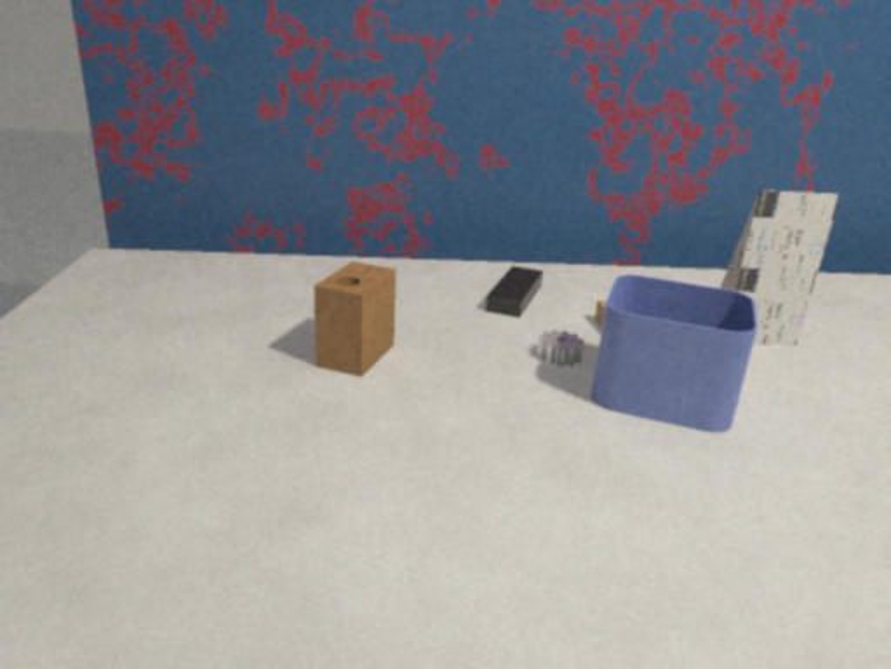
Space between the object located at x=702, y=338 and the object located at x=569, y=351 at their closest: 0.017 meters
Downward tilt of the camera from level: 25°
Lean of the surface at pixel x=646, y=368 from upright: 0°
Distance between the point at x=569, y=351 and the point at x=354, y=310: 0.178 meters
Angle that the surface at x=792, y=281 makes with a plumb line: 0°
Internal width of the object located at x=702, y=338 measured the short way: 0.081 meters
